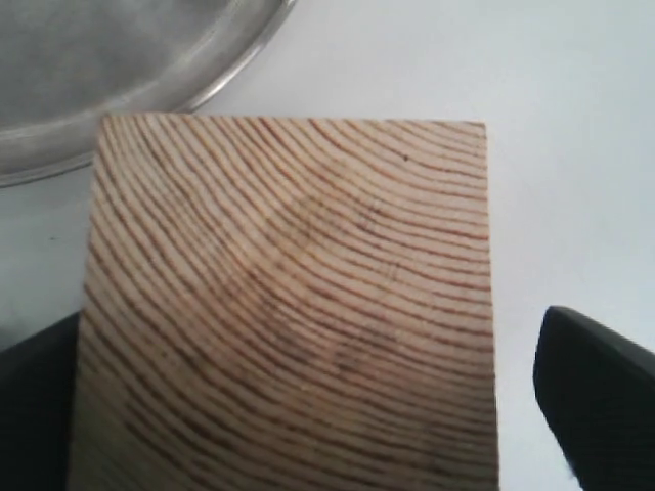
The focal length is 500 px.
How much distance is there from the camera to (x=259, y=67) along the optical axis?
0.619 ft

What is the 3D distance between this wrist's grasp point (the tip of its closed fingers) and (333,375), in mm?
29

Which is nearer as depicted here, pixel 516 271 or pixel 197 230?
pixel 197 230

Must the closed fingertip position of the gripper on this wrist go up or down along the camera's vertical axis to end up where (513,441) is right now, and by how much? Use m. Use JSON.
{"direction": "down", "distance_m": 0.041}

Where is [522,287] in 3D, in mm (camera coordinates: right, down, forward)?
(71, 23, 185)

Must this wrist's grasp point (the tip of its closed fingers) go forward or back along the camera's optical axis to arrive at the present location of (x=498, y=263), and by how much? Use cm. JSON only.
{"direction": "forward", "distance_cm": 6.6}

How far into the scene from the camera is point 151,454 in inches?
3.50

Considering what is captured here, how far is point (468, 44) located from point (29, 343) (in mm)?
177

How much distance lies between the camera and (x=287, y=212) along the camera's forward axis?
98mm

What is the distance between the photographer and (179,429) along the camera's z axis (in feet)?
0.294

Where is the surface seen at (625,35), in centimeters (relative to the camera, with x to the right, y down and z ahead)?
(11.9, -7.5, 20.2)

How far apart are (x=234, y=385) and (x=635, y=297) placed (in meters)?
0.161

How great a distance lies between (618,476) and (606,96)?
6.07 inches

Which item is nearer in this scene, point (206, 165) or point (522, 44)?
point (206, 165)

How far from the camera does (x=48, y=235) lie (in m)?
0.175

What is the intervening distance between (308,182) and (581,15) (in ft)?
0.541

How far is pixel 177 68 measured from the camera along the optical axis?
181 mm

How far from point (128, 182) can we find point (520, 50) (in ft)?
0.534

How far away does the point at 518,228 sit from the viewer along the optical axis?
188mm

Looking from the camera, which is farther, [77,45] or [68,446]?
[77,45]

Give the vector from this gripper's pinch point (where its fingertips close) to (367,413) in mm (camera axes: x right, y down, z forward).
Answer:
(6, 0, -30)

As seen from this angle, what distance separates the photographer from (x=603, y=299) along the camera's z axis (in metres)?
0.186

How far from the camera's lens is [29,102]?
0.176 metres

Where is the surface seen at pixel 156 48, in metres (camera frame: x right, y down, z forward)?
(-0.061, -0.063, 0.182)

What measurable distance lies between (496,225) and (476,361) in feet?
0.345
